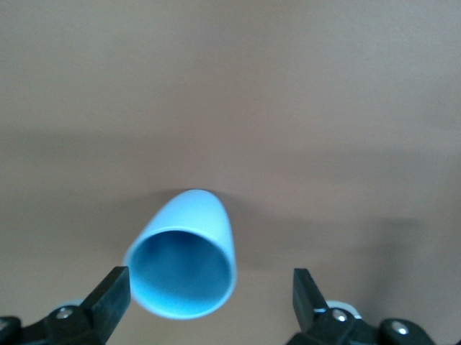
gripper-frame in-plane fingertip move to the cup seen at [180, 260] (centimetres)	left by 4 / down by 3
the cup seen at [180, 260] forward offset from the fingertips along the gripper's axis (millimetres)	97
